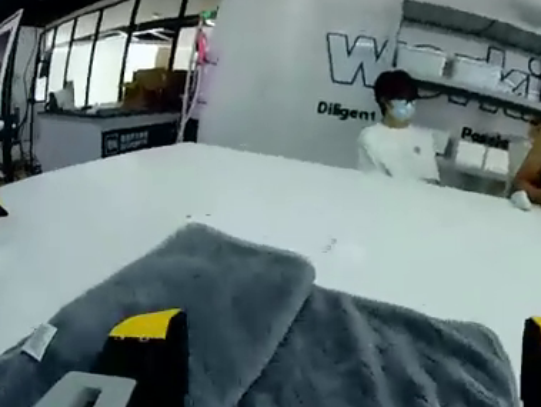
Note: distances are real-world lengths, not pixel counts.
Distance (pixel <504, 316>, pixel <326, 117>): 2.5m
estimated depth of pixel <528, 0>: 1.5m
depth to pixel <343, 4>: 2.2m
